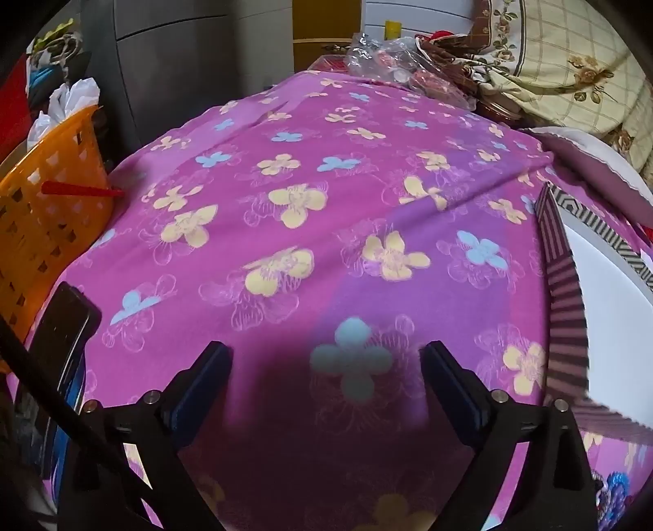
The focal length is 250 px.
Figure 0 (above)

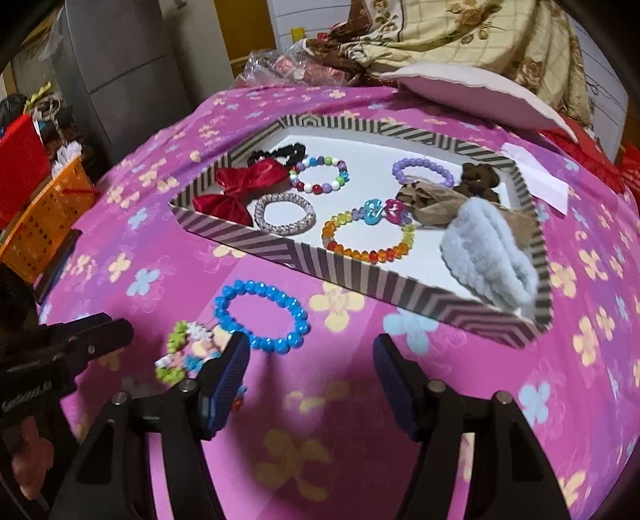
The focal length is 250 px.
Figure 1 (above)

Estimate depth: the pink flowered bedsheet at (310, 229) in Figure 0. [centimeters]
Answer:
About 15.6 cm.
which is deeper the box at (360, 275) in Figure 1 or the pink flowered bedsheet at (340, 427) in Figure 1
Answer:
The box.
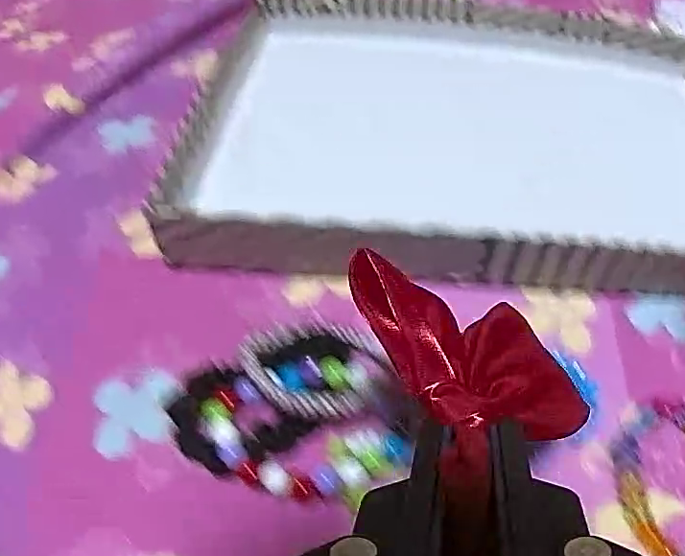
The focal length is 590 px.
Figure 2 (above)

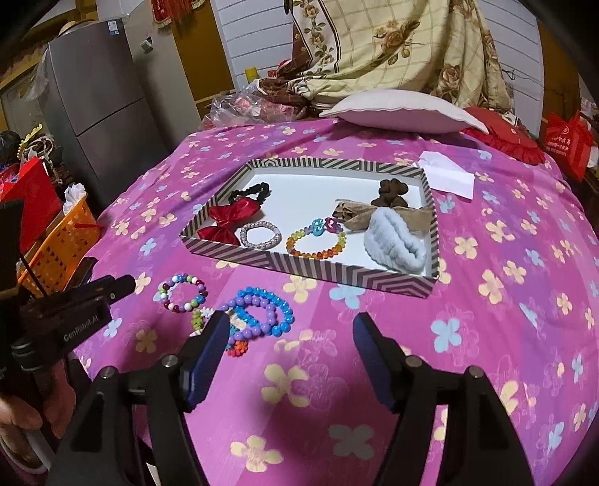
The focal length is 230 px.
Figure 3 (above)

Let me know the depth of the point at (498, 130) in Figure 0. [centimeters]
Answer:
About 36.1 cm.
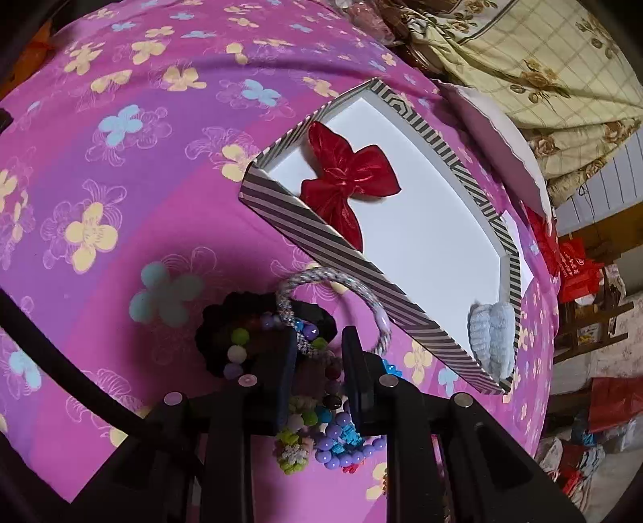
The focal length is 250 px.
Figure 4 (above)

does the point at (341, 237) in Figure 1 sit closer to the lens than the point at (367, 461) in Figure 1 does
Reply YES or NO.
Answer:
NO.
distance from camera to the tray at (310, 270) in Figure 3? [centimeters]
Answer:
About 24.3 cm.
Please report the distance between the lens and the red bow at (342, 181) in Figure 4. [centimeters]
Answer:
About 16.2 cm.
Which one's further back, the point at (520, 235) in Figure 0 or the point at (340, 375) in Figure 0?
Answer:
The point at (520, 235) in Figure 0.
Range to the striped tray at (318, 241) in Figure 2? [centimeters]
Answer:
About 24.8 cm.
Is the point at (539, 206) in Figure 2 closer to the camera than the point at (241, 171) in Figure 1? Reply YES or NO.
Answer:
NO.
